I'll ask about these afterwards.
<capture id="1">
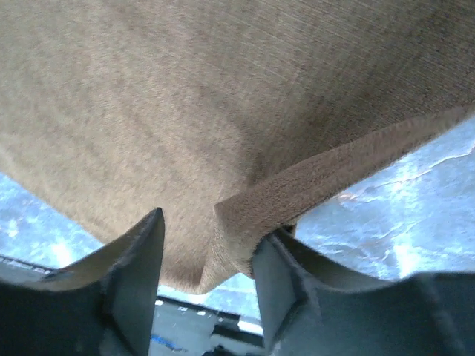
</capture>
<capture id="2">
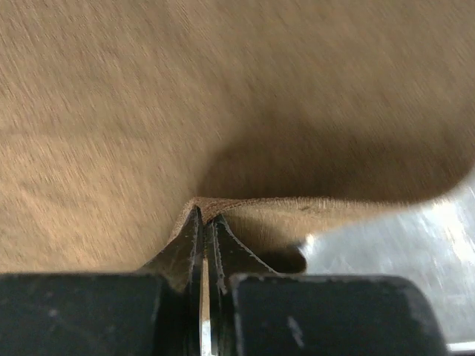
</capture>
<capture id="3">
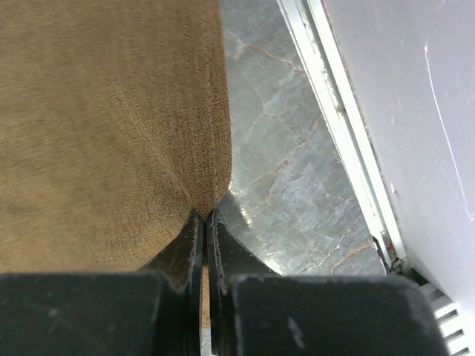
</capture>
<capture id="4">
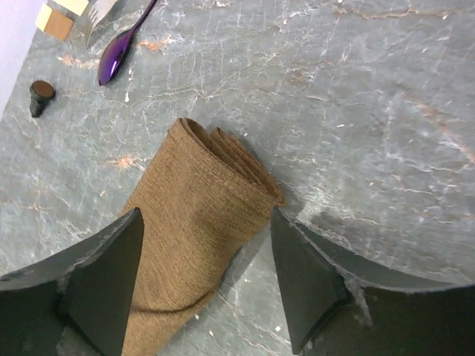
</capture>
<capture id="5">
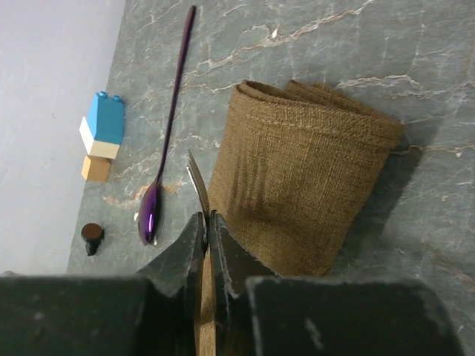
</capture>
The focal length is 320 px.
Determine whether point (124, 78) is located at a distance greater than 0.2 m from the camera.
Yes.

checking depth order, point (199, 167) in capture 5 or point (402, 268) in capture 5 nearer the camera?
Point (402, 268) in capture 5.

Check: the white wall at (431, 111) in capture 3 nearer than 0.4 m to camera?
Yes.

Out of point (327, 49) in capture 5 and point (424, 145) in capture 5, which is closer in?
Point (424, 145) in capture 5.

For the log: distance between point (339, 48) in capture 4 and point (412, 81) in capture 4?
About 0.04 m.

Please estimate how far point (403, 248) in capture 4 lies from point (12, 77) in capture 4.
About 0.55 m.

